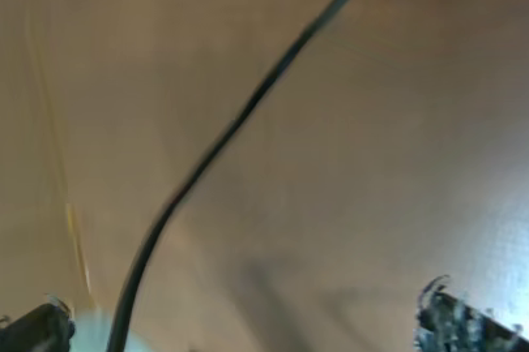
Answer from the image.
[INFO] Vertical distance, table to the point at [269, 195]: 0 cm
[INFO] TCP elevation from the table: 20 cm
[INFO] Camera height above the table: 25 cm
